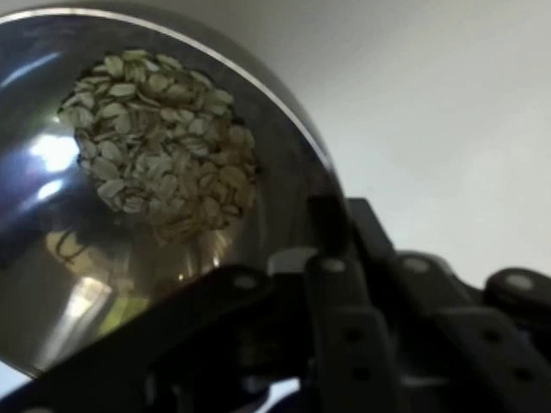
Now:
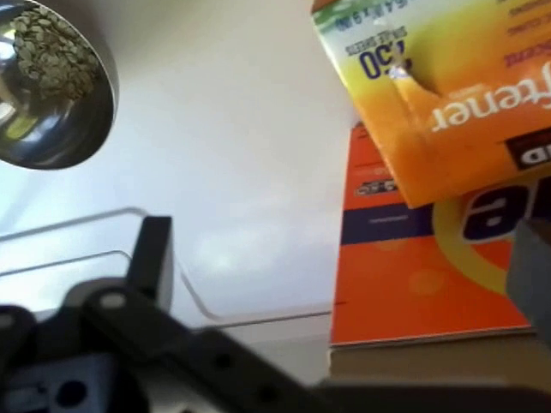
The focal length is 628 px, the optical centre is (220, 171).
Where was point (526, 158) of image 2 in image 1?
out of view
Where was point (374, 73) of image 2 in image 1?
out of view
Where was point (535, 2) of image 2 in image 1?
out of view
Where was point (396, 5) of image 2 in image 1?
out of view
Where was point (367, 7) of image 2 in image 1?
out of view
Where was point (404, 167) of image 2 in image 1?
out of view
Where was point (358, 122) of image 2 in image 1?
out of view
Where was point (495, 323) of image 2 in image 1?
out of view
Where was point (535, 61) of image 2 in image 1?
out of view
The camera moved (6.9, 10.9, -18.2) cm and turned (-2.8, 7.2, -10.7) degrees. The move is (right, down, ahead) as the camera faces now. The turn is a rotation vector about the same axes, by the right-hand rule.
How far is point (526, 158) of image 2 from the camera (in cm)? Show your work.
Same point in image 1: out of view, so can't triangulate
Estimated depth: about 25.8 cm
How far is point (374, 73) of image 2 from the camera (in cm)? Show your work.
Same point in image 1: out of view, so can't triangulate
Estimated depth: about 25.3 cm
